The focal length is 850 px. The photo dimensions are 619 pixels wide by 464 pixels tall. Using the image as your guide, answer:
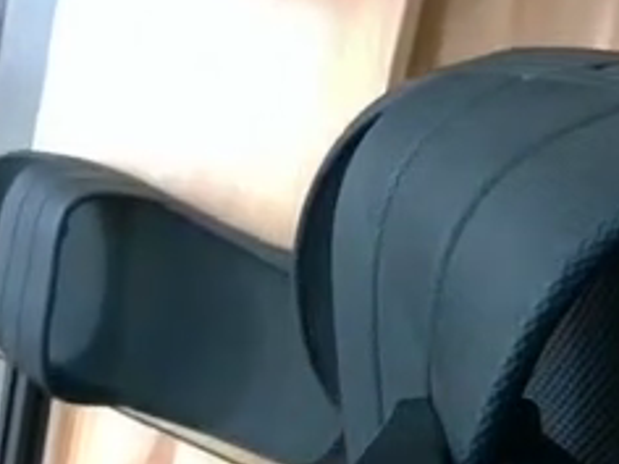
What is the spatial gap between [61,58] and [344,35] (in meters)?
0.166

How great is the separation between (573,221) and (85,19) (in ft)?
1.291

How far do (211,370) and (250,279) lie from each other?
43 millimetres

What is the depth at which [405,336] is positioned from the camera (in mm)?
109

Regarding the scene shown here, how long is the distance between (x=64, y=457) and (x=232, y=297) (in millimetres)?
218

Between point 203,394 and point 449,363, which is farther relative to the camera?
point 203,394

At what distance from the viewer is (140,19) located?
41.7 cm

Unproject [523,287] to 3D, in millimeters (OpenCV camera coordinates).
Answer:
(21, 5, 81)

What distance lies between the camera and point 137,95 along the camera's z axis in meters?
0.415

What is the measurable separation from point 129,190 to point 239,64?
0.074 meters

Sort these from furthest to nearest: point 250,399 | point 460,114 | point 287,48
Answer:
point 287,48
point 250,399
point 460,114

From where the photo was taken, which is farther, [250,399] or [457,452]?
[250,399]

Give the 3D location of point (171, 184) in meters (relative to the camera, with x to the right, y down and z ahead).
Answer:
(-0.062, -0.021, 0.400)

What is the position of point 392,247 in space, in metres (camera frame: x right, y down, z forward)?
(0.012, 0.002, 0.118)

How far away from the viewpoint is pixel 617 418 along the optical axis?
131 millimetres

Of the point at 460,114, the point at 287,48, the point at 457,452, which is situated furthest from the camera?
the point at 287,48

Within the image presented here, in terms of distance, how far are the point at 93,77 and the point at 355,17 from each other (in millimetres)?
149

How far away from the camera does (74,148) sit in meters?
0.436

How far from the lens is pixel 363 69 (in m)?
0.346

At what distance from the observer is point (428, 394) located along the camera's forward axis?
3.96 inches

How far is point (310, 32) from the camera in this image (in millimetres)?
362

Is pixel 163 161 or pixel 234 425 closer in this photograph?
pixel 234 425

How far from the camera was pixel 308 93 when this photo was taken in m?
0.361
